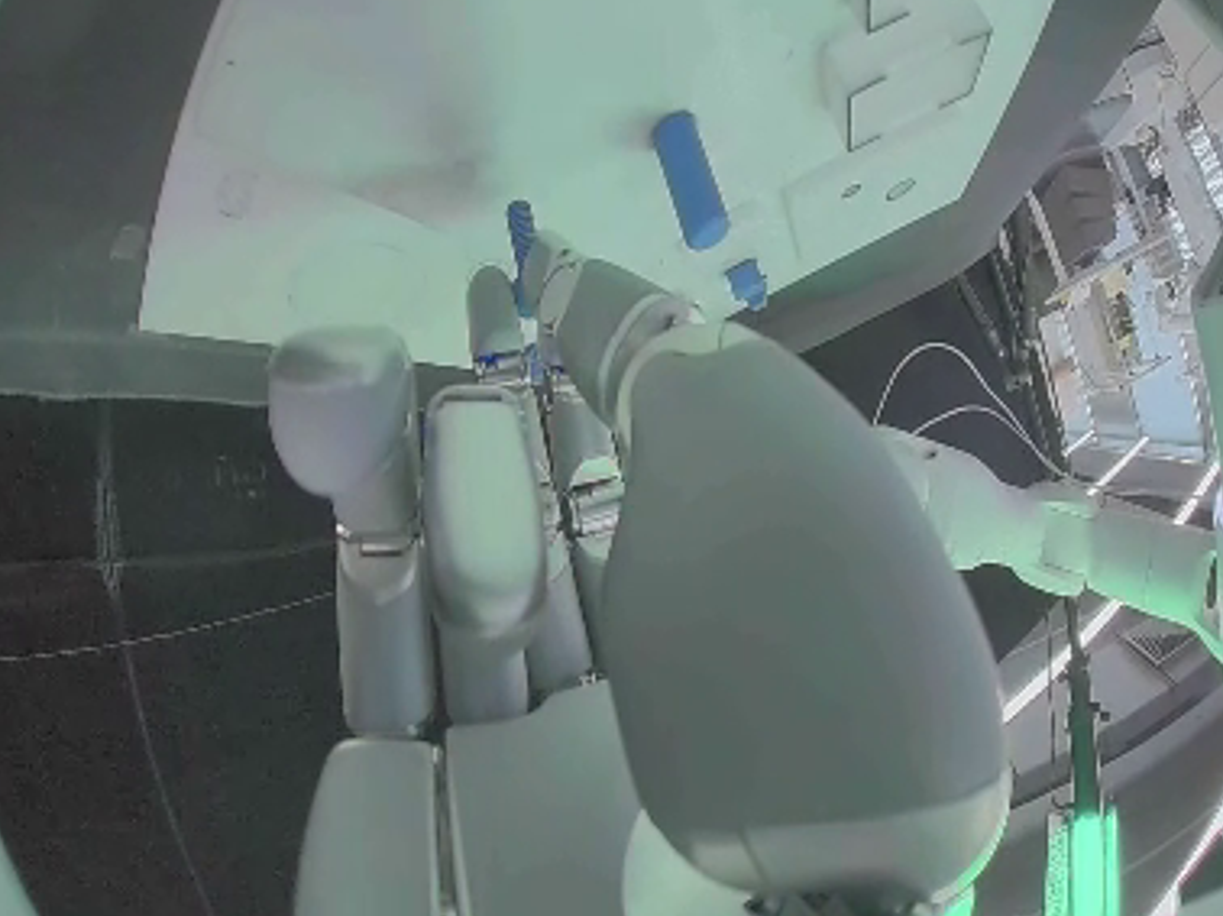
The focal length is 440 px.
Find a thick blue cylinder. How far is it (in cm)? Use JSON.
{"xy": [700, 205], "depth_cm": 14.0}
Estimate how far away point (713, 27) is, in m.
0.12
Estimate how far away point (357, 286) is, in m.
0.17
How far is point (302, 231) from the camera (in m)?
0.13
